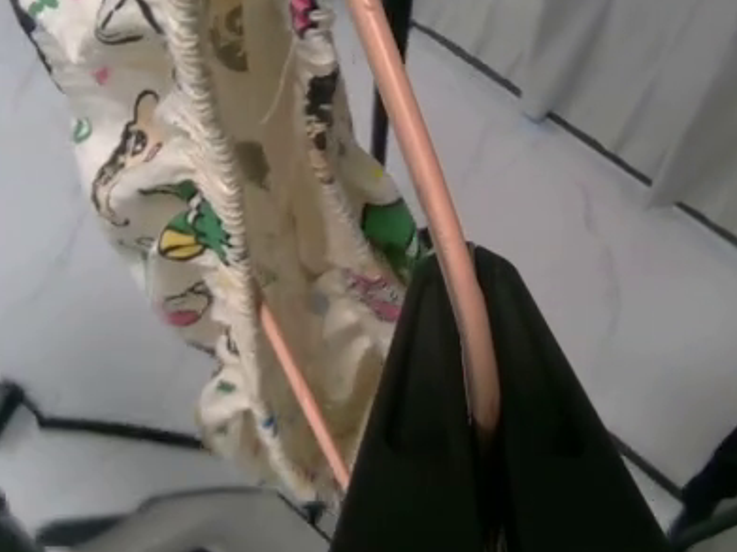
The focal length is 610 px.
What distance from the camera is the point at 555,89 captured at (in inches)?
58.99

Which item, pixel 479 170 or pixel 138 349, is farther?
pixel 479 170

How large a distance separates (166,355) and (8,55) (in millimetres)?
980

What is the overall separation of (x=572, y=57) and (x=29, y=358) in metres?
1.319

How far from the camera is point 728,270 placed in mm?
1340

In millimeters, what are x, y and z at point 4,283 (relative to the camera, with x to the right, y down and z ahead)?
(-706, 16, 1236)

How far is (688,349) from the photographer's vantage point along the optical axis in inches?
48.25

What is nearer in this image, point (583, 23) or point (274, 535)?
point (274, 535)

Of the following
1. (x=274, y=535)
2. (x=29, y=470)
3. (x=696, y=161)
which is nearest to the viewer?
(x=274, y=535)

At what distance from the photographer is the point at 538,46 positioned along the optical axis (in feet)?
4.731

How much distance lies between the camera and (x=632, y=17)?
1303mm

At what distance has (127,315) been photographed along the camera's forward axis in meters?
1.215

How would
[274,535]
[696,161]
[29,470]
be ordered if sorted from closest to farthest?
[274,535] < [29,470] < [696,161]

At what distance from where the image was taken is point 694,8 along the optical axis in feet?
3.893

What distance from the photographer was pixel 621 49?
53.60 inches

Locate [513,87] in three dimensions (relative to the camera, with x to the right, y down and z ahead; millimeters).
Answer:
(393, -507, 1631)

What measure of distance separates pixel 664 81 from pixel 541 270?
502 millimetres

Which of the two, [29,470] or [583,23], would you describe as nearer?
[29,470]

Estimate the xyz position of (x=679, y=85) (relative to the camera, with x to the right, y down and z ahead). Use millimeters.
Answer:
(683, -417, 1298)

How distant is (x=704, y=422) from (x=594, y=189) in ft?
1.976

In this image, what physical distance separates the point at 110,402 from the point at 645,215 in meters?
1.217

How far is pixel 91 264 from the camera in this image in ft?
4.192

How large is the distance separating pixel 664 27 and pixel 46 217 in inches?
53.89
